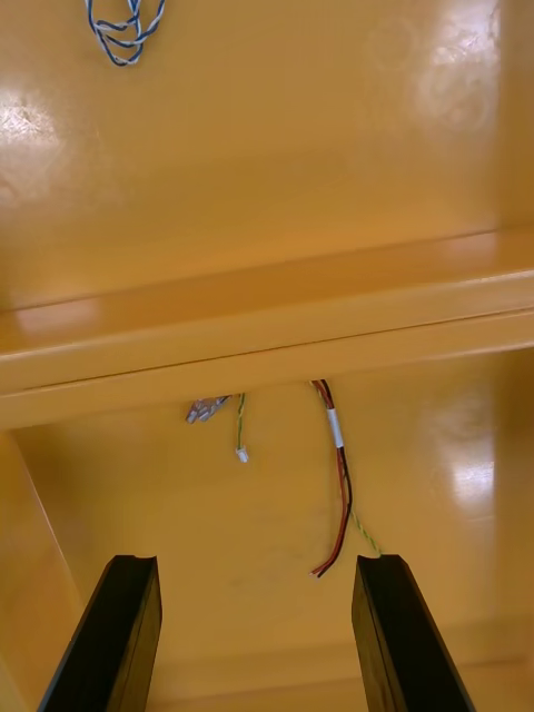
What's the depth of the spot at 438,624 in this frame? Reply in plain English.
From the viewpoint of this photo, the spot at 438,624 is 30.3 centimetres away.
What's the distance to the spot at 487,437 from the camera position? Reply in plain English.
The estimated depth of the spot at 487,437 from the camera is 25.2 centimetres.
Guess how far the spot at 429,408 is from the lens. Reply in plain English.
Along the camera's viewing axis, the spot at 429,408 is 24.5 centimetres out.
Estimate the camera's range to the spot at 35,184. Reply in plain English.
The estimated depth of the spot at 35,184 from the camera is 19.8 centimetres.
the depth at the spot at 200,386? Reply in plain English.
Measured from the camera, the spot at 200,386 is 16.5 centimetres away.
